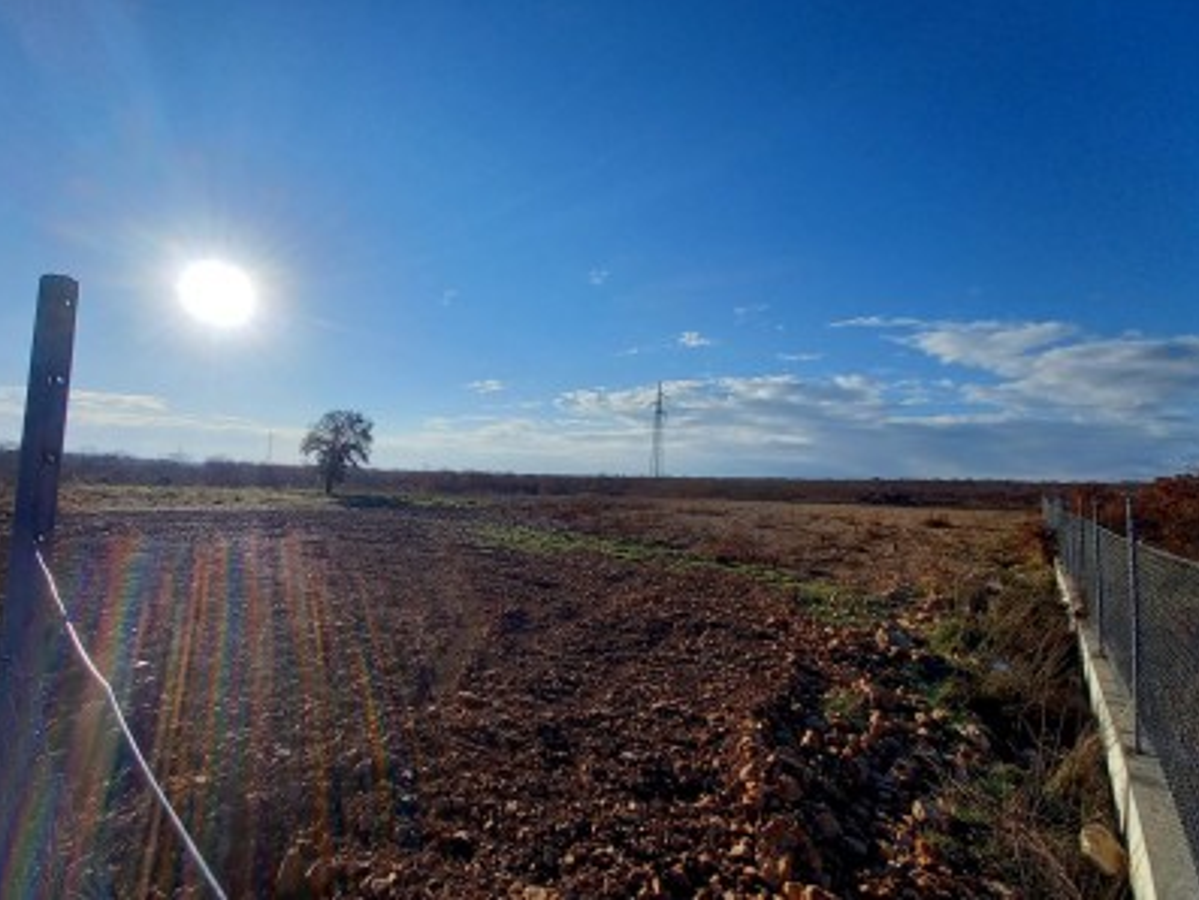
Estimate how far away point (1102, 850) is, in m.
4.61
